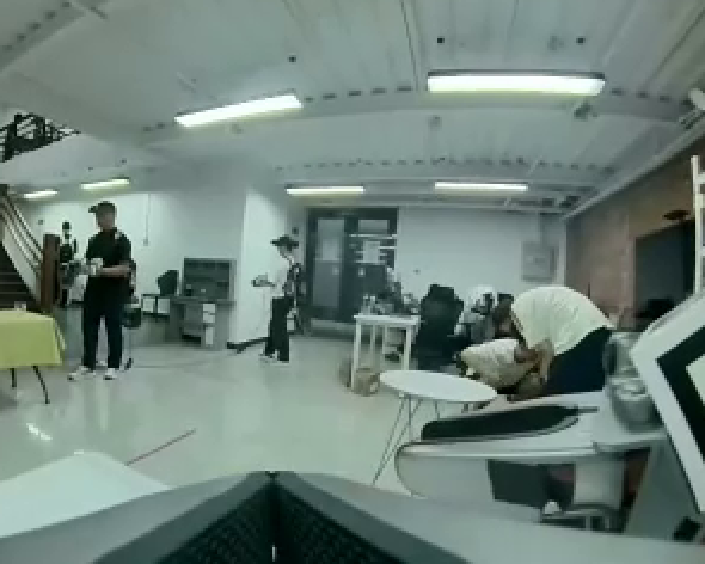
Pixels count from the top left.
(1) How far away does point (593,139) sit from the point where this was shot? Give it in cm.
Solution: 382.9 centimeters.
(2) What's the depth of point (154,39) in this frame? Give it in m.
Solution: 2.263 meters.
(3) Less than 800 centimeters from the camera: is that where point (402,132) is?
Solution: Yes.
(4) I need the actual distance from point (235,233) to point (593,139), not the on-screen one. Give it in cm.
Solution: 468.8 centimeters.
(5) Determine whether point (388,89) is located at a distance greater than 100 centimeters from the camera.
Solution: Yes.
